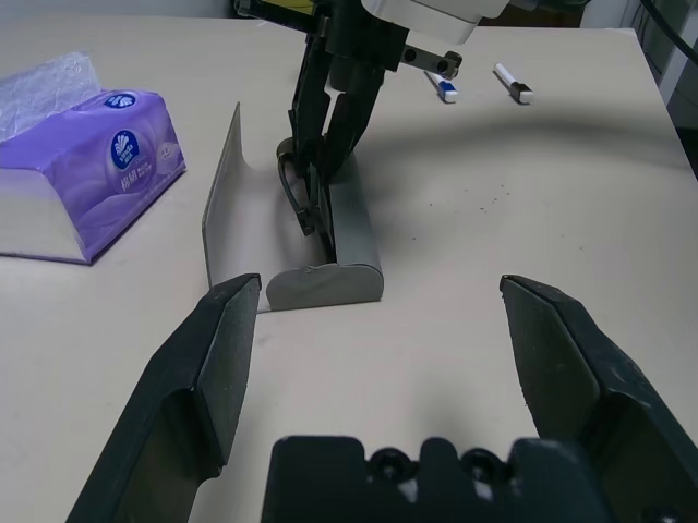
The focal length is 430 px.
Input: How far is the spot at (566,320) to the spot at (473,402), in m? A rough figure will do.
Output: 0.09 m or so.
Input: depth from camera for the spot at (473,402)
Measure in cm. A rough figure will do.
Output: I'd say 17 cm.
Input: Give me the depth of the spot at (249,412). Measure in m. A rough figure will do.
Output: Its depth is about 0.17 m.
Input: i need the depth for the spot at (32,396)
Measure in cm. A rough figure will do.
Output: 19 cm from the camera.
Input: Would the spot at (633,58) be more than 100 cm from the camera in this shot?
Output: Nope
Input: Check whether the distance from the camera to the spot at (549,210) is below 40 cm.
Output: Yep
